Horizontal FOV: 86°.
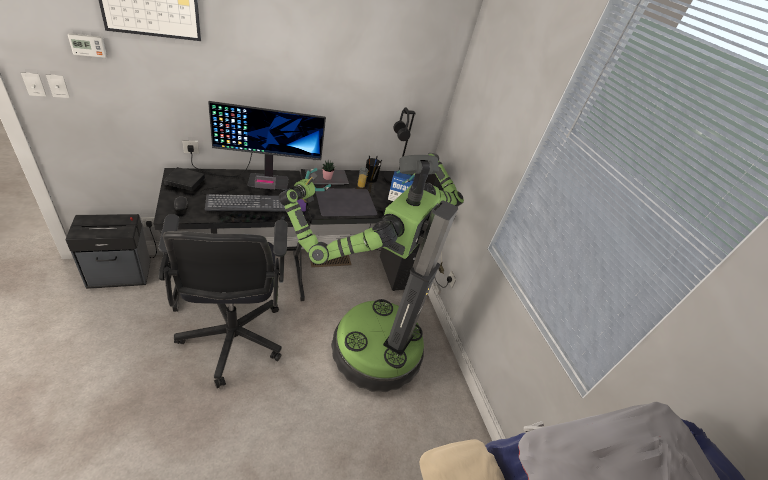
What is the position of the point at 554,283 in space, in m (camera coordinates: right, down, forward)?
(0.800, 0.204, 1.929)

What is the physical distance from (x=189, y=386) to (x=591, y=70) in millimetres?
2520

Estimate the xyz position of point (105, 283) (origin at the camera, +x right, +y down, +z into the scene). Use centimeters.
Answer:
(-178.2, 27.8, 263.1)

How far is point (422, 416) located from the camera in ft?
7.931

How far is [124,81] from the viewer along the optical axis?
2.146 meters

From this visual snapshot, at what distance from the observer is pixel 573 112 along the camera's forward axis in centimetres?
184.5

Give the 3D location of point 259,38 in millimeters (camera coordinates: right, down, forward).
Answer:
(-659, -1066, 2176)

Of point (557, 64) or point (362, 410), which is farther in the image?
point (362, 410)

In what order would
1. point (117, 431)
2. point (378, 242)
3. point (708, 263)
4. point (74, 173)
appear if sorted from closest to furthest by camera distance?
point (708, 263) < point (378, 242) < point (117, 431) < point (74, 173)

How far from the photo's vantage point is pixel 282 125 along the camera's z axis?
90.62 inches

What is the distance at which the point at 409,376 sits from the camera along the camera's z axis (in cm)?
245.2

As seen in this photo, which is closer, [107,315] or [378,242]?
[378,242]

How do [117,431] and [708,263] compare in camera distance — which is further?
[117,431]

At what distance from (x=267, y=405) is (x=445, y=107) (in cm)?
214.7

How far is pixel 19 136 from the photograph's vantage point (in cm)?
217.7

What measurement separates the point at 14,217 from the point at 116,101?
1.531 m

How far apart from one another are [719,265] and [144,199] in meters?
2.914

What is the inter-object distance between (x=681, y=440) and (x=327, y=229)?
261.4cm

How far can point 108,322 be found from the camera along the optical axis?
8.122 ft

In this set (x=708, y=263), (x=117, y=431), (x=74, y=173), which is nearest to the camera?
(x=708, y=263)

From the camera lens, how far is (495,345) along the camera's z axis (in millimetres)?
2347

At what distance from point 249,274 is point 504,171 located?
1423 mm

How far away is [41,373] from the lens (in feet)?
7.164
